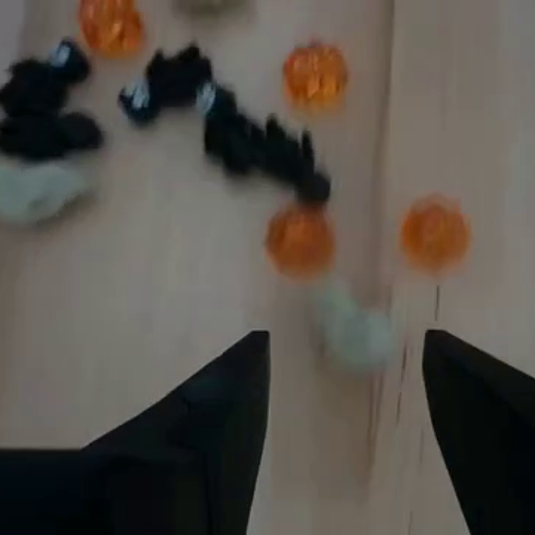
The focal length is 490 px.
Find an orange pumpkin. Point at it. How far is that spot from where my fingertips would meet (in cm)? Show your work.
Where the fingertips would meet: at (341, 353), depth ≈ 10.9 cm
Orange pumpkin: at (110, 36), depth ≈ 17.2 cm
Ahead = object depth − fingertip depth = 17.2 − 10.9 = 6.3 cm
Right of the fingertips ≈ -7.6 cm
Down from the fingertips ≈ -10.2 cm
Straight-line distance = √(ahead² + right² + down²) = √(6.3² + (-7.6)² + (-10.2)²) = 14.2 cm
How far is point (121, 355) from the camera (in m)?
0.161
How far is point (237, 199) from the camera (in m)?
0.170
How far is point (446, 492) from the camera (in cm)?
15.8
